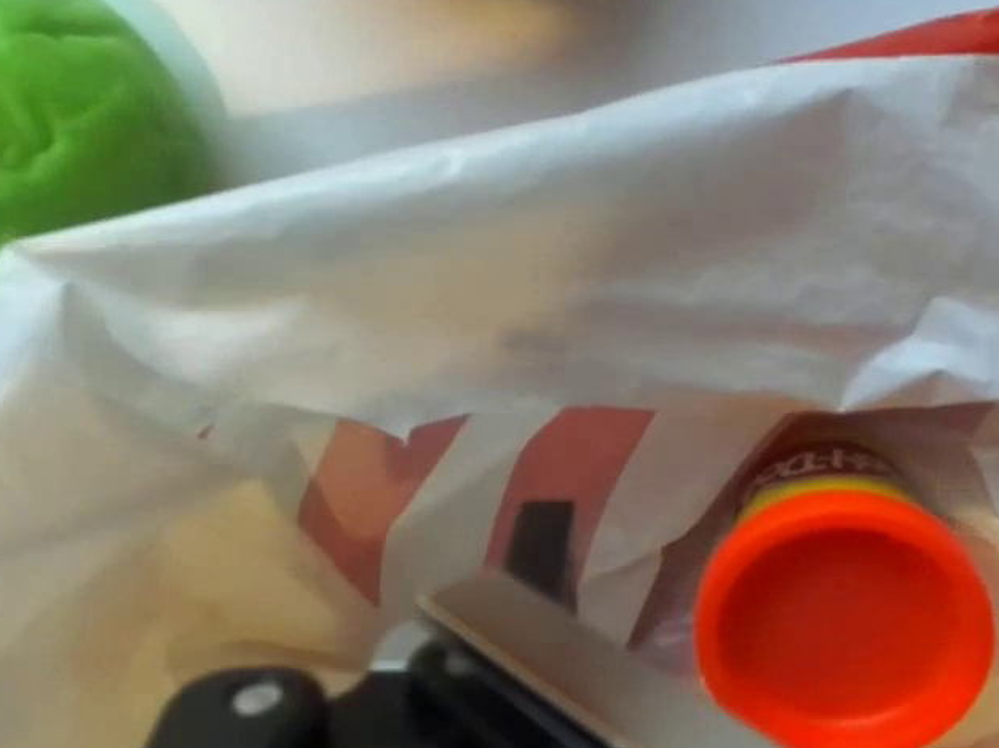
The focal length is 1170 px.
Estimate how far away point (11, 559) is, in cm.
15.5
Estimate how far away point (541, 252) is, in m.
0.175
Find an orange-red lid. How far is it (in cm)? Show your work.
Location: (840, 603)
Edges: (717, 549), (976, 697)
Apparent span = √((976 - 717)² + (697 - 549)²) = 298 px
Real span ≈ 4.9 cm
Distance = focal length · real span / apparent span = 1170 · 4.9 / 298 = 19.2 cm
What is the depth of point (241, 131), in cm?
23.5
